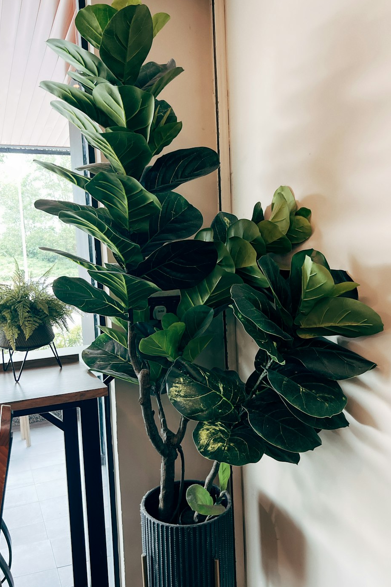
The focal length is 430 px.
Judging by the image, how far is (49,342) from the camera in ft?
4.63

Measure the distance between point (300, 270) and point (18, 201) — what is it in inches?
124

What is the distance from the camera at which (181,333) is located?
103 cm

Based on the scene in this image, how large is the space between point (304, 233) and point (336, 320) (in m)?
0.31

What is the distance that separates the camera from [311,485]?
3.81ft

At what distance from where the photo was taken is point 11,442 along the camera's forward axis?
41.2 inches

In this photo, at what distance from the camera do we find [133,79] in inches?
39.0

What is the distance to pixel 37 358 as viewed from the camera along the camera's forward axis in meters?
1.51

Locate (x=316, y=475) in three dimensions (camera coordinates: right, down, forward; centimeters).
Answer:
(33, 49, 114)

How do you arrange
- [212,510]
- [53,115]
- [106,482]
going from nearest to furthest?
[212,510], [106,482], [53,115]

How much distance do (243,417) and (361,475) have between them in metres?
0.30

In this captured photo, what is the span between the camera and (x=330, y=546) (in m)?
1.09

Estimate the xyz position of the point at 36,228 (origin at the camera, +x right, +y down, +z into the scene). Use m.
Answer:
(-1.31, -0.53, 3.50)

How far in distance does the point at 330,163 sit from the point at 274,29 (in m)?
0.48

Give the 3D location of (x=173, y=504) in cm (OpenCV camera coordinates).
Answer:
(-6, 62, 124)

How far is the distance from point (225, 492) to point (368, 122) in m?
1.02

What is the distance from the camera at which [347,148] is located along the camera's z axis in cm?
97

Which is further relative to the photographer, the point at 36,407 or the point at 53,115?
the point at 53,115

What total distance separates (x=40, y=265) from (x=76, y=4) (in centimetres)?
214

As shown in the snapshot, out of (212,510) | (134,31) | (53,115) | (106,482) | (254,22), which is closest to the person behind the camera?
(134,31)

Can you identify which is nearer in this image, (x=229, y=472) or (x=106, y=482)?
(x=229, y=472)

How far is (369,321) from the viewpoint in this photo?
0.85 meters

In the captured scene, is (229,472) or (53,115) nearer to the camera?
(229,472)
